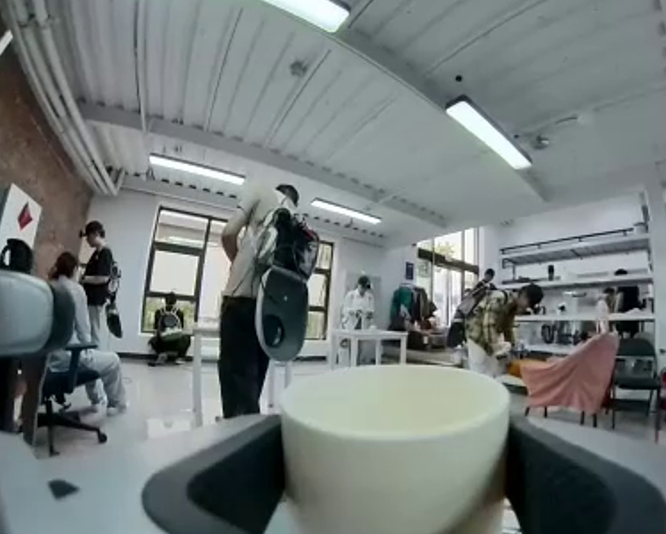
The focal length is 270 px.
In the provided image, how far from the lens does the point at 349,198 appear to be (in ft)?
14.377

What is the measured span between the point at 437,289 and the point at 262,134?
200.41 inches

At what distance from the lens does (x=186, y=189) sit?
4.550 meters

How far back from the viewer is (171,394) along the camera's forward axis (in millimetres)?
2577

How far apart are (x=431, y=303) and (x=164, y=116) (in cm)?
608.9

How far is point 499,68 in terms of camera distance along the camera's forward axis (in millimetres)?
1612

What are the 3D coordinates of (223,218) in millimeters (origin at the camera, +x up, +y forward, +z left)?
(943, 5131, 2114)

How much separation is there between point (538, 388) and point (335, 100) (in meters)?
3.059

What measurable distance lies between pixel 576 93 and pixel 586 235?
5.263m

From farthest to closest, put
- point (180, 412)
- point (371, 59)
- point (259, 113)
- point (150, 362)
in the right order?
point (150, 362) > point (259, 113) > point (180, 412) > point (371, 59)

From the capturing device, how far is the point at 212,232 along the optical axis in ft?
16.530

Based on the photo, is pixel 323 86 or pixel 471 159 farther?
pixel 471 159

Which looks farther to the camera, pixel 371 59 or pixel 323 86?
pixel 323 86

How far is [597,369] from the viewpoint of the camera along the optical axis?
122.6 cm

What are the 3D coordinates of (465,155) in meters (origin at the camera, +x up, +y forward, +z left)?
(1.360, 2.830, -1.528)

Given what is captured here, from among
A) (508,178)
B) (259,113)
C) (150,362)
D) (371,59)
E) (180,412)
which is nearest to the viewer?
(371,59)

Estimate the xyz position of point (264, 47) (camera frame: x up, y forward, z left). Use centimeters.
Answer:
(174.9, 186.0, 61.0)

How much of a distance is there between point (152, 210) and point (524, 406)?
625.6 centimetres

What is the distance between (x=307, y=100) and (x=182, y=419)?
3071 mm

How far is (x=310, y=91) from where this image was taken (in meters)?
2.313

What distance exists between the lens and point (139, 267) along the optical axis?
168.14 inches

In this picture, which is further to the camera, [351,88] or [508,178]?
[508,178]

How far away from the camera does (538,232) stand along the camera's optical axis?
5.599 m
